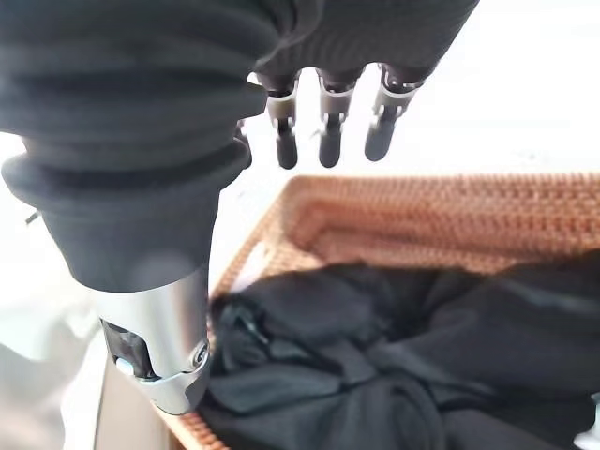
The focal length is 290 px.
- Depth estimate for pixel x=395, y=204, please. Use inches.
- Roughly 11.1 in
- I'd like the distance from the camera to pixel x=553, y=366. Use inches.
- Roughly 6.9 in
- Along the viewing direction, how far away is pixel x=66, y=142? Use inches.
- Roughly 1.8 in
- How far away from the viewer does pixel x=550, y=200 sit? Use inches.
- Roughly 8.8 in
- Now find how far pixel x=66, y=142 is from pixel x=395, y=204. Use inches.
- Roughly 10.8 in
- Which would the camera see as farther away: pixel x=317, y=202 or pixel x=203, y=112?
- Pixel x=317, y=202
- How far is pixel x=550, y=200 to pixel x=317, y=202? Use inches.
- Roughly 7.6 in
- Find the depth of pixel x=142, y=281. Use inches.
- Roughly 2.5 in
